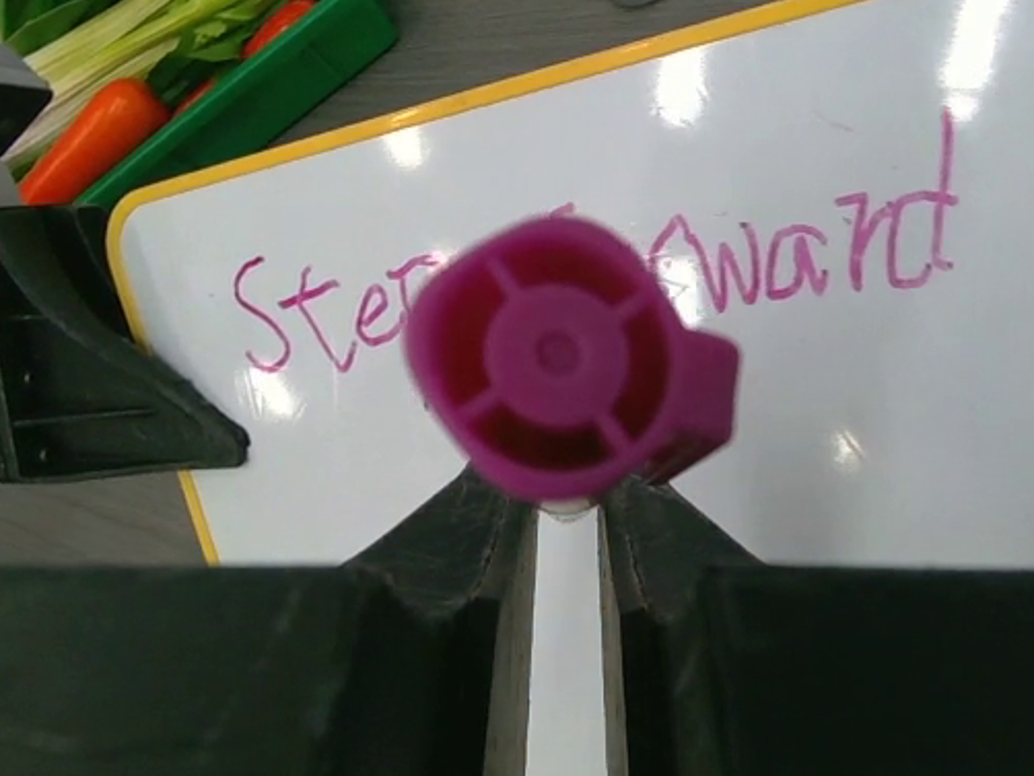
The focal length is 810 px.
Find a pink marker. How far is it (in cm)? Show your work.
Location: (555, 359)
Opposite edges: (474, 465), (656, 283)
Apparent span = sqrt((656 - 474)^2 + (465 - 283)^2) = 257 px
True span ≈ 2.0 cm
Depth = focal length * true span / apparent span = 810 * 2.0 / 257 = 6.3 cm
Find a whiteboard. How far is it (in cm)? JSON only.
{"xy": [917, 182], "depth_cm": 20.2}
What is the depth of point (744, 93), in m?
0.22
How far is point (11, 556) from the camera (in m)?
0.52
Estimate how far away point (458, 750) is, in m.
0.06
